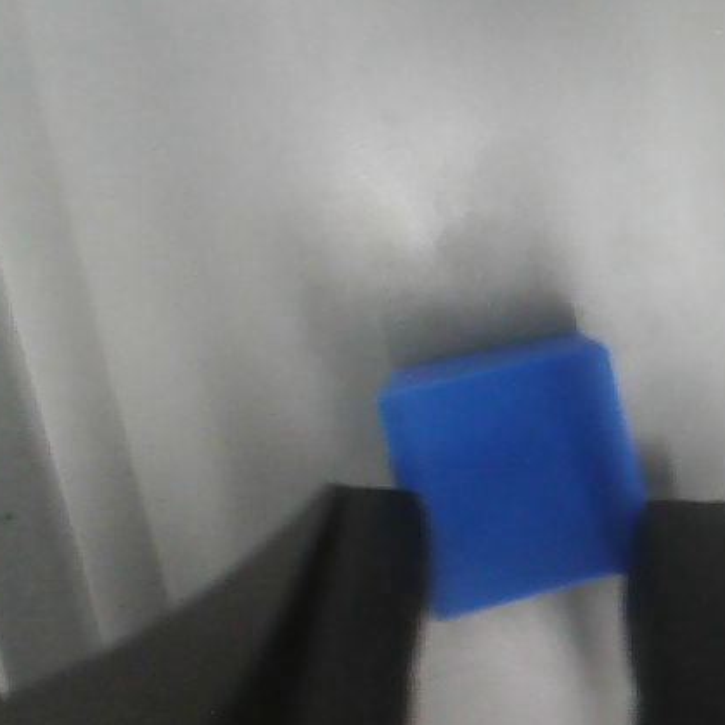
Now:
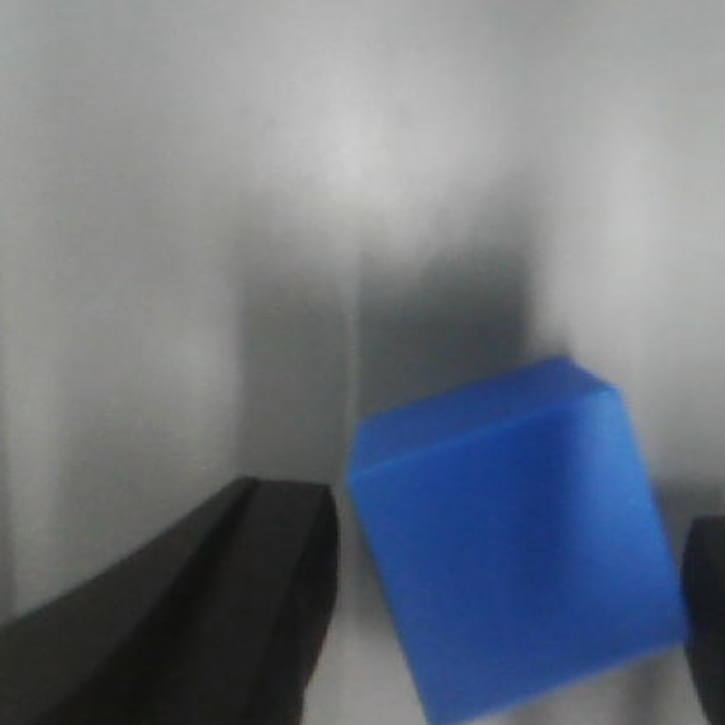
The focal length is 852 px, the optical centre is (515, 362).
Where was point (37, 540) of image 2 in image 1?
[171, 545]
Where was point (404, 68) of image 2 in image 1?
[385, 83]
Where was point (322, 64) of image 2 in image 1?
[317, 97]
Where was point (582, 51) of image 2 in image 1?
[533, 31]
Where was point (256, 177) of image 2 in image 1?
[284, 204]
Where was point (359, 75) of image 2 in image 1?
[349, 98]
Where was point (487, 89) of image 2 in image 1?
[458, 83]
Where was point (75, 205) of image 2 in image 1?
[144, 260]
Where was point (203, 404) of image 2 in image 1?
[281, 404]
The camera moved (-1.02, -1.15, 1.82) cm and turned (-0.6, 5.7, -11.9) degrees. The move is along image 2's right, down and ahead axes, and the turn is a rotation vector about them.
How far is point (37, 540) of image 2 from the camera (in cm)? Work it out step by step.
In image 1: (171, 545)
Lens distortion: small
Without the rotation = (171, 545) rotated by (0.6, -5.7, 11.9) degrees = (38, 457)
Shift in y = 457 - 540 = -83 px
Pixels from centre = 457 - 362 = 95 px
Depth = (focal length * move down - pixels from centre * move ahead) / shift = (852 * (-1.15) - 95 * 1.82) / (-83) = (-979.8 - 172.9) / (-83) = -1152.7 / (-83) = 13.9 cm
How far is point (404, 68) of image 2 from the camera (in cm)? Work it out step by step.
In image 1: (385, 83)
Lens distortion: small
Without the rotation = (385, 83) rotated by (0.6, -5.7, 11.9) degrees = (360, 38)
Shift in x = 360 - 404 = -44 px
Pixels from centre = 360 - 515 = -155 px
Depth = (focal length * move right - pixels from centre * move ahead) / shift = (852 * (-1.02) - (-155) * 1.82) / (-44) = (-869.04 - (-282.1)) / (-44) = -586.94 / (-44) = 13.3 cm
